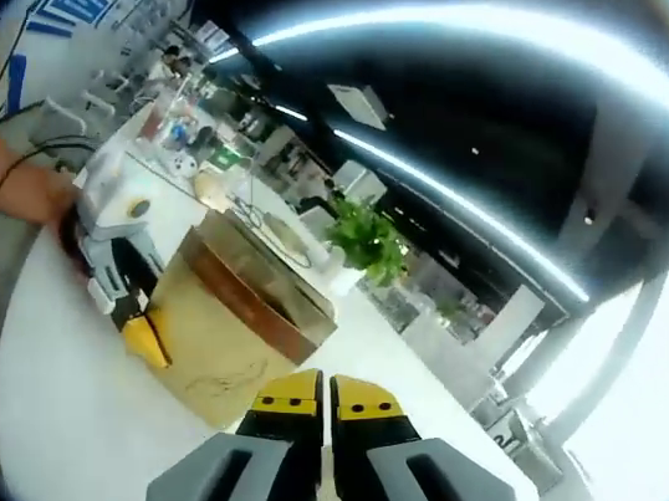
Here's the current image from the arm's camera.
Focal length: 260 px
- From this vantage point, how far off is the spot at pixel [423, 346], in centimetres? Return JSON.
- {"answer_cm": 284.9}
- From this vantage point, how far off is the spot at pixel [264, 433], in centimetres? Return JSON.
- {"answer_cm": 6.3}
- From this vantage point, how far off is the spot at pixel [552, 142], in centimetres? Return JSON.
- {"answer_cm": 175.3}
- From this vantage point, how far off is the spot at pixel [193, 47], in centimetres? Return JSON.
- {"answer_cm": 353.1}
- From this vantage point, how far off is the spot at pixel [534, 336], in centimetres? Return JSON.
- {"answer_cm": 417.2}
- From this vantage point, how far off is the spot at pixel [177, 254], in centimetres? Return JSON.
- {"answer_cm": 17.0}
